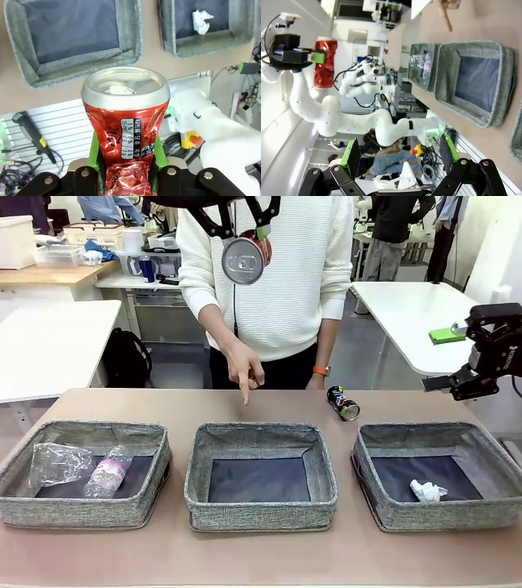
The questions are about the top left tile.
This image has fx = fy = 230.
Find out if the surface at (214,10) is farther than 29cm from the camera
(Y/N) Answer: Y
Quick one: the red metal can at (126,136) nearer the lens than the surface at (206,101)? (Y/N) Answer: Y
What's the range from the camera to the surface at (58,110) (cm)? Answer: Its depth is about 80.5cm.
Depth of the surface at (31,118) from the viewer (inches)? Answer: Its depth is about 30.8in.
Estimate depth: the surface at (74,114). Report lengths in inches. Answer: Roughly 32.7in.
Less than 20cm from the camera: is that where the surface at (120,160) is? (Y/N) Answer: Y
